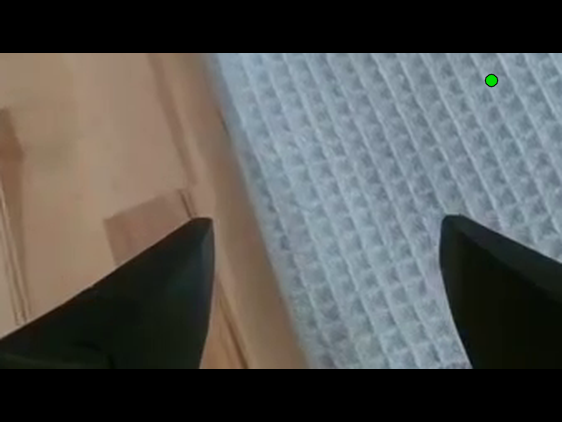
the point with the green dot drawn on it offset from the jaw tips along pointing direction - 9 cm
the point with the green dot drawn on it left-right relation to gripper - right
